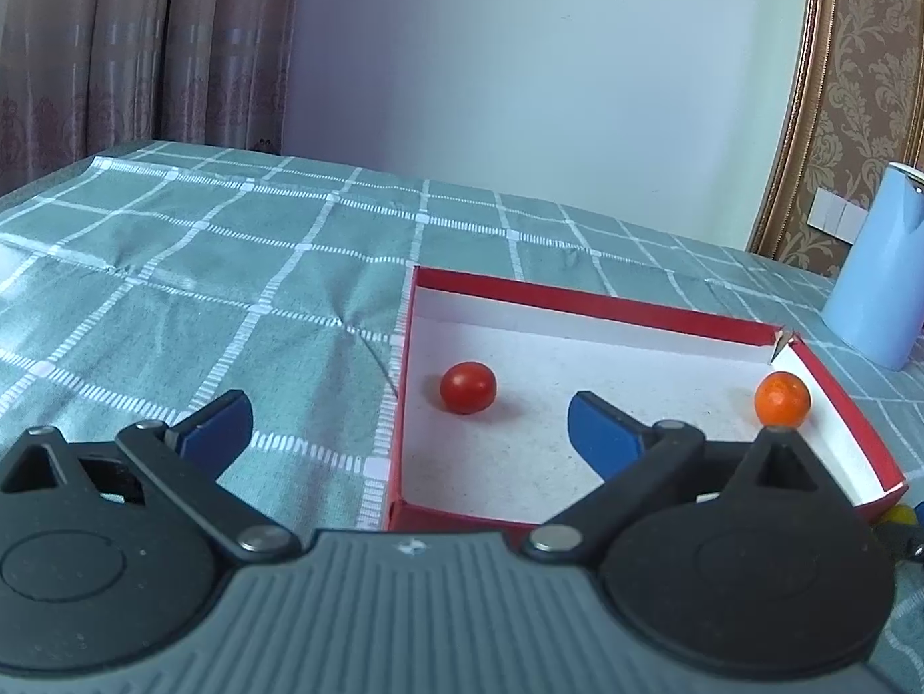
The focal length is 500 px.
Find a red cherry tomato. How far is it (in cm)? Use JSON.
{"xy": [467, 387], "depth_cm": 24.2}
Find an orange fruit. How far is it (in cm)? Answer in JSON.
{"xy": [782, 399], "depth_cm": 25.3}
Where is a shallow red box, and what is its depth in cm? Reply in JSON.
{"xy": [504, 468], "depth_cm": 21.6}
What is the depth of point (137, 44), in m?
0.714
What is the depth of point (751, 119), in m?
0.924
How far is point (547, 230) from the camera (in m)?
0.546
